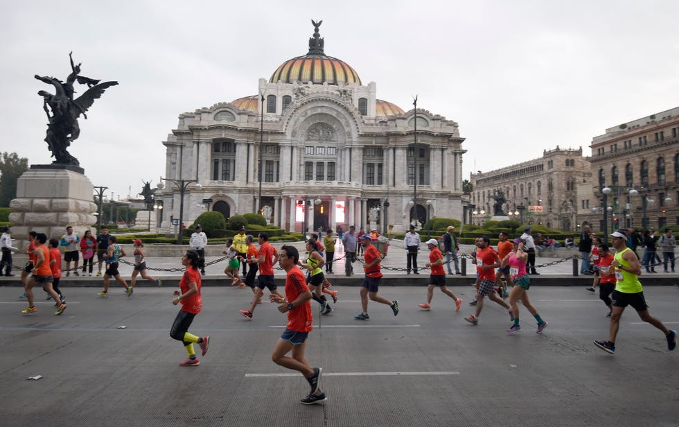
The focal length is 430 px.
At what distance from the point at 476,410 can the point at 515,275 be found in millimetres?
4366

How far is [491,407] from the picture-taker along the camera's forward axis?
16.2 feet

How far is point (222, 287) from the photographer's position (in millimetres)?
14859

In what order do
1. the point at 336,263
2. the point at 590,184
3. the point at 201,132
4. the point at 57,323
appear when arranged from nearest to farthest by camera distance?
the point at 57,323
the point at 336,263
the point at 201,132
the point at 590,184

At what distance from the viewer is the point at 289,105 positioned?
58.4 meters

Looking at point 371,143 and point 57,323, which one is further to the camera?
point 371,143

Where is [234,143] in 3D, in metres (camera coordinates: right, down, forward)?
(-14.46, -9.59, 59.84)

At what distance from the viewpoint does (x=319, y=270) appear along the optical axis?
9531 mm

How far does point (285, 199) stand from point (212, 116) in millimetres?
15176

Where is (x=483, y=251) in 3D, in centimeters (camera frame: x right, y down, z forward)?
(322, 86, 968)

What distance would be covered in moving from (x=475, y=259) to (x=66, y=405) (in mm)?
9082

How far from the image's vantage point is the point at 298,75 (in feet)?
232

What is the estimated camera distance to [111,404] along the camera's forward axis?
16.2ft

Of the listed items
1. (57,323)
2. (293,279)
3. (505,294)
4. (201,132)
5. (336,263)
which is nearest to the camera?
(293,279)

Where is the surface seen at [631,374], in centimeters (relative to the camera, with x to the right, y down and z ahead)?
(407, 225, 605)

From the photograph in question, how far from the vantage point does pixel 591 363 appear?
6.56m

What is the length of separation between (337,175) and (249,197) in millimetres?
12479

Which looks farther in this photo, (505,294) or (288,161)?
(288,161)

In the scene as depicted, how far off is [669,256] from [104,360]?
21.6 meters

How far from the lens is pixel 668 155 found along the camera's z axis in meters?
56.3

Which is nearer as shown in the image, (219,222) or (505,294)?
(505,294)

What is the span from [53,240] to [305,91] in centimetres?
5970

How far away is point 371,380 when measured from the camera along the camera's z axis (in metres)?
5.83
